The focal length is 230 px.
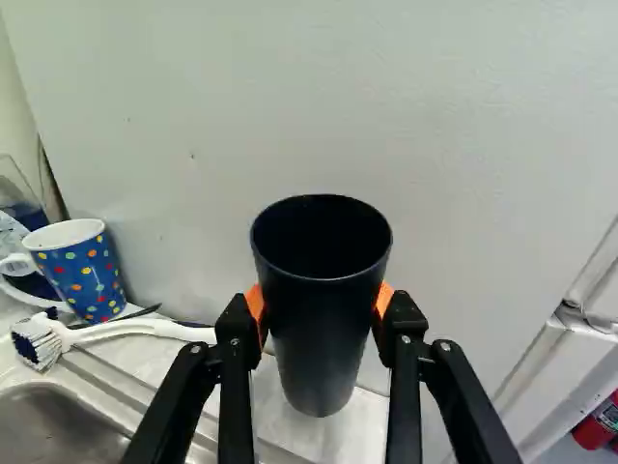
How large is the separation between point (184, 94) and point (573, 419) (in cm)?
51.4

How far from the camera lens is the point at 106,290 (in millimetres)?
338

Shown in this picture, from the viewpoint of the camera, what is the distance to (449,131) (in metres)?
0.16

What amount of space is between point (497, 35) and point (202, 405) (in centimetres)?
26.2

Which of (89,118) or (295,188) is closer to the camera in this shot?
(295,188)

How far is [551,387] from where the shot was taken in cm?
20.9

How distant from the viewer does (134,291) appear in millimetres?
387

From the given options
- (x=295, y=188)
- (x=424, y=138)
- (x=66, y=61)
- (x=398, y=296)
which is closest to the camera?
(x=398, y=296)

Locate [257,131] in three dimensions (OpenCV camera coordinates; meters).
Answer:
(-0.054, -0.096, 0.204)

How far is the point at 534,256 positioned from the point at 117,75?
1.356 ft

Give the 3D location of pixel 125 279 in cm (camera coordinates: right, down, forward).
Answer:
(-32.2, 6.5, 38.2)

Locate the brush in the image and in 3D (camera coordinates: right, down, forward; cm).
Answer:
(136, 328), at (-26.0, 12.5, 32.8)

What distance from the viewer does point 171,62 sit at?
0.668ft

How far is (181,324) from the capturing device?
33.0 centimetres

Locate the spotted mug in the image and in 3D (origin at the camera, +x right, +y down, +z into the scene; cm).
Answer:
(88, 272), at (-31.2, 4.2, 30.8)

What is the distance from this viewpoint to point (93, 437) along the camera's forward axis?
286 mm

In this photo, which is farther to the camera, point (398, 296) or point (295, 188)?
point (295, 188)

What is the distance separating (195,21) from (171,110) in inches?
3.09

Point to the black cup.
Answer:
(323, 338)

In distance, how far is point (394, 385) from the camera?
0.334 ft
